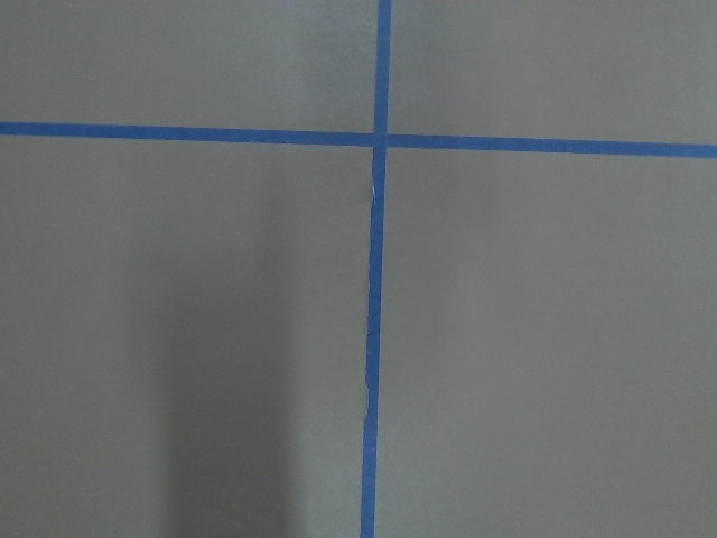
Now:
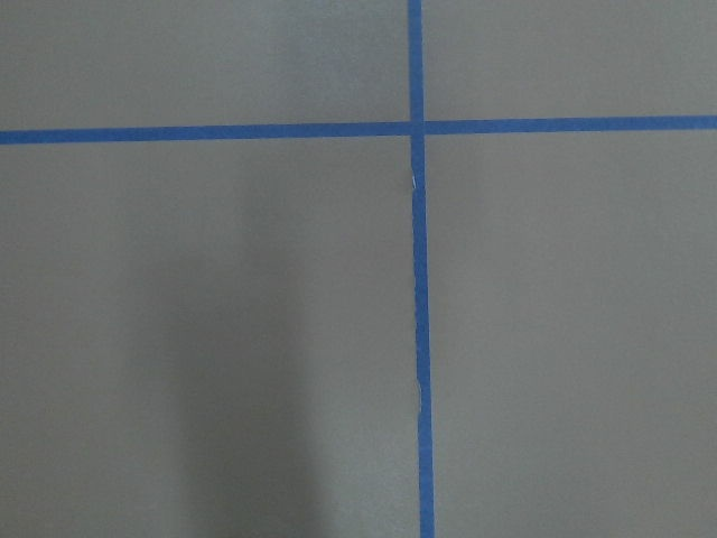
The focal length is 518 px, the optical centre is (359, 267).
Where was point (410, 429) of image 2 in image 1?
[356, 431]
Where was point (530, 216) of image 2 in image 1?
[484, 231]
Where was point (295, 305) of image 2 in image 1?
[251, 304]
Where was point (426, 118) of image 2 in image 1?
[389, 131]
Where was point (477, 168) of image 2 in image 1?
[436, 182]
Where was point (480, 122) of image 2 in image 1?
[440, 138]
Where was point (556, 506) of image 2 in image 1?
[494, 514]
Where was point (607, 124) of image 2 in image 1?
[563, 147]
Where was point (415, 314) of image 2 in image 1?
[367, 319]
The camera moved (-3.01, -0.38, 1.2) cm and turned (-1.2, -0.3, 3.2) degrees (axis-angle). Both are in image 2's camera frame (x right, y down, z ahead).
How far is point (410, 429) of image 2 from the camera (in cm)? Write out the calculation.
Match in image 1: (356, 431)
Lens distortion: small
Without the rotation = (356, 431) rotated by (1.2, 0.3, -3.2) degrees = (368, 419)
Shift in x = 368 - 410 = -42 px
Pixels from centre = 368 - 359 = 9 px
Depth = (focal length × move right - pixels from centre × move ahead) / shift = (518 × (-3.01) - 9 × 1.2) / (-42) = (-1559.18 - 10.8) / (-42) = -1569.98 / (-42) = 37.4 cm
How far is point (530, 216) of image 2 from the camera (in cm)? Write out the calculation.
Match in image 1: (484, 231)
Lens distortion: small
Without the rotation = (484, 231) rotated by (1.2, 0.3, -3.2) degrees = (485, 213)
Shift in x = 485 - 530 = -45 px
Pixels from centre = 485 - 359 = 126 px
Depth = (focal length × move right - pixels from centre × move ahead) / shift = (518 × (-3.01) - 126 × 1.2) / (-45) = (-1559.18 - 151.2) / (-45) = -1710.38 / (-45) = 38.0 cm
